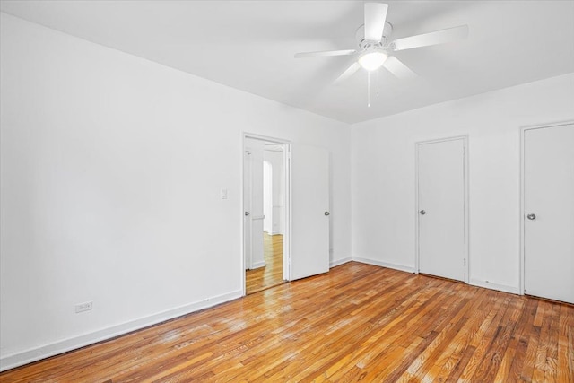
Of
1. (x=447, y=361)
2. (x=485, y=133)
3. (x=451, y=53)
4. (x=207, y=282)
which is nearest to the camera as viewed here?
(x=447, y=361)

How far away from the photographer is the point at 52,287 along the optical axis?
2090 mm

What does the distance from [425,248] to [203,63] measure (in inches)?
157

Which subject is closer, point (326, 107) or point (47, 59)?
point (47, 59)

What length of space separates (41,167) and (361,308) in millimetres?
3250

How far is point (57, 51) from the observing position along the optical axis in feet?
7.00

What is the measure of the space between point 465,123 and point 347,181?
2.03 metres

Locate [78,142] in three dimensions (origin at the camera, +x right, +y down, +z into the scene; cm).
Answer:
(-175, -41, 222)

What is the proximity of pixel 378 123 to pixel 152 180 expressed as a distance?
378cm

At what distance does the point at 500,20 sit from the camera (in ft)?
6.59

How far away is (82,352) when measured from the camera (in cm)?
214

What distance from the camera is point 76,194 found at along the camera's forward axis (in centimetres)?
220

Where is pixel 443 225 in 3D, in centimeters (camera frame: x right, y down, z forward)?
(232, 50, 391)

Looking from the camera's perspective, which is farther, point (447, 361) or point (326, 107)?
point (326, 107)

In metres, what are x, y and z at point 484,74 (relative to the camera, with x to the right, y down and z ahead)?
(2.22, -1.31, 2.96)

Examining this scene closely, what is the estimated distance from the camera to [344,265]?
4.72 metres

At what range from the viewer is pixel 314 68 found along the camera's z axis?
2.76 meters

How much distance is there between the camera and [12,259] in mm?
1946

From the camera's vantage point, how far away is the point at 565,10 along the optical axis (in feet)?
6.24

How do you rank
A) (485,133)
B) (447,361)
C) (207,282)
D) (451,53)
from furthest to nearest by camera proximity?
(485,133), (207,282), (451,53), (447,361)

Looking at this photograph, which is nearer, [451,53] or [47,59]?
[47,59]

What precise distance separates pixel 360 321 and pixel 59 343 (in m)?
2.61

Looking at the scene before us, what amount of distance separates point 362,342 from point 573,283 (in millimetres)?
2646
